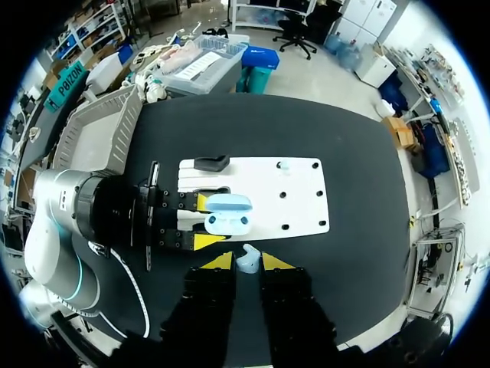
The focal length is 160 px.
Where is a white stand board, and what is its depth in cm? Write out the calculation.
Position in the image: (256, 178)
Endpoints: (251, 157), (254, 239)
Span in the image = √((254 − 251)² + (239 − 157)²) = 82 px
Real span ≈ 15.8 cm
Depth = focal length × real span / span in the image = 160 × 15.8 / 82 = 30.8 cm
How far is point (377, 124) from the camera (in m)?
0.396
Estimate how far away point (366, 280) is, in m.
0.286
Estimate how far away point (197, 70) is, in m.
0.516
